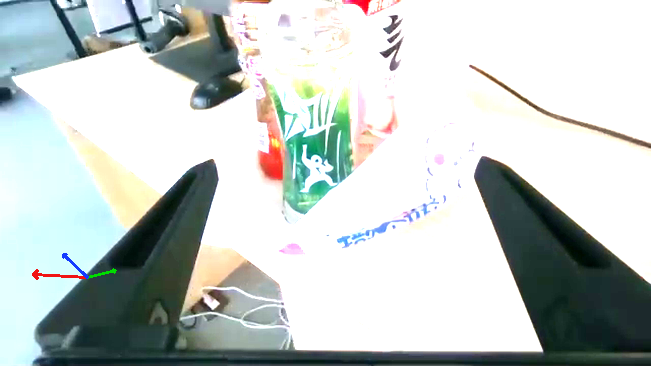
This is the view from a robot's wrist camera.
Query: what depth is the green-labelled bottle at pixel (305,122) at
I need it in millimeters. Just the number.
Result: 237
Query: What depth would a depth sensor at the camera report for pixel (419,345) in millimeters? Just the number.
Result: 230
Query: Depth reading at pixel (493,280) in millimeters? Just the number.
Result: 260
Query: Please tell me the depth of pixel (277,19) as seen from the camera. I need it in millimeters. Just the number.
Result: 207
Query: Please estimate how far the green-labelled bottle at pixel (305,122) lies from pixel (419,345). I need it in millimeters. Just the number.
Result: 174
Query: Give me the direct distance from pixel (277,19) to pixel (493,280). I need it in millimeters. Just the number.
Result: 246
